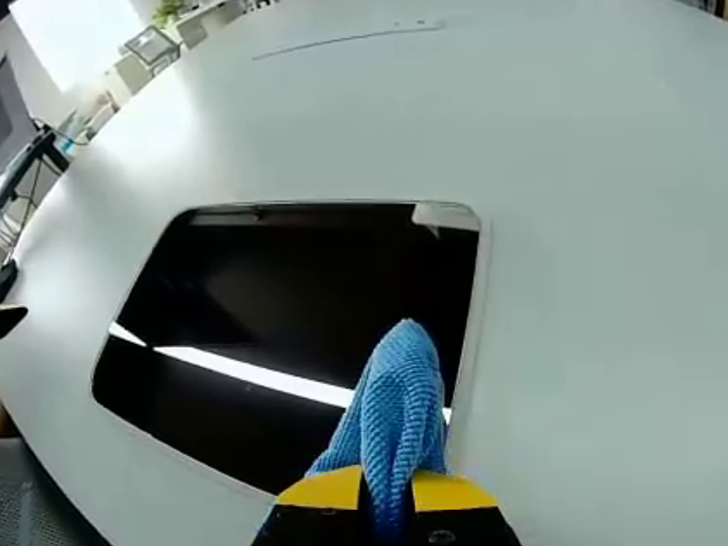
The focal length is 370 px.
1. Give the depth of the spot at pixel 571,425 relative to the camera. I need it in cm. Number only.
11.6
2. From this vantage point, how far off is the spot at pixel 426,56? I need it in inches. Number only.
13.1
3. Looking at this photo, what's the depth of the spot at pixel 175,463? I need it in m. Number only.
0.147
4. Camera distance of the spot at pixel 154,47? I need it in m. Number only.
2.553
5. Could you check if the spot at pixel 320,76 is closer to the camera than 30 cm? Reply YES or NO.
NO
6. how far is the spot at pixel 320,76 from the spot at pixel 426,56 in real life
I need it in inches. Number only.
4.5
